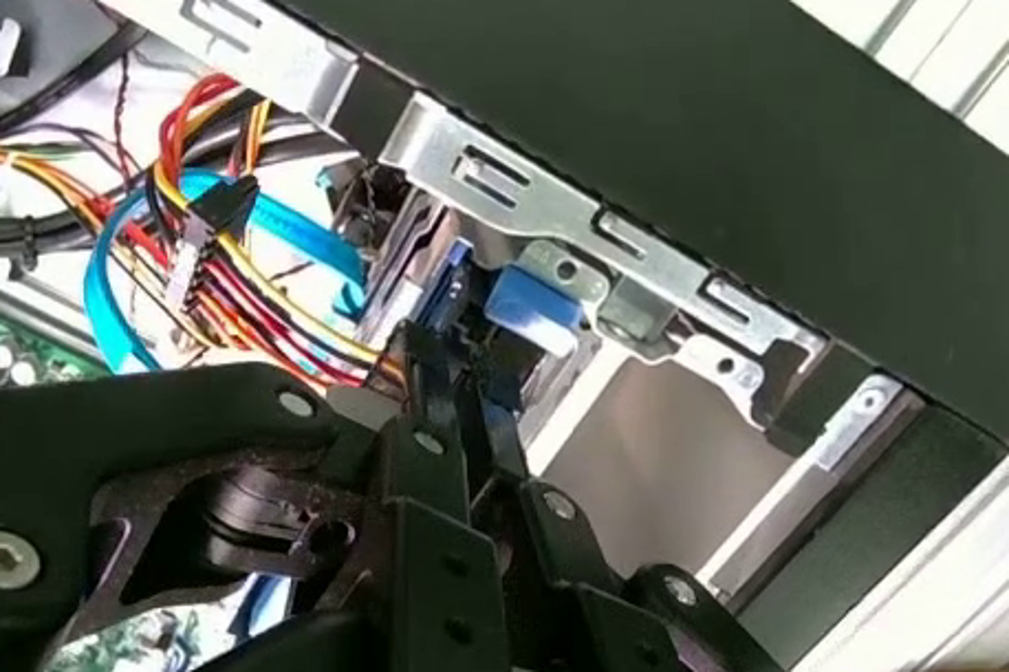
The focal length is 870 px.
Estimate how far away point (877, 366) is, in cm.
14.6
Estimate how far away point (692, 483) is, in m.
0.214
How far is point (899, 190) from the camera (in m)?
0.131
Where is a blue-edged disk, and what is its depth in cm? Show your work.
Location: (527, 305)
Edge pixels: (492, 287), (577, 333)
Apparent span = √((577 − 492)² + (333 − 287)²) = 97 px
Physical span ≈ 1.7 cm
Distance from the camera = focal length × physical span ÷ apparent span = 870 × 1.7 ÷ 97 = 15.2 cm
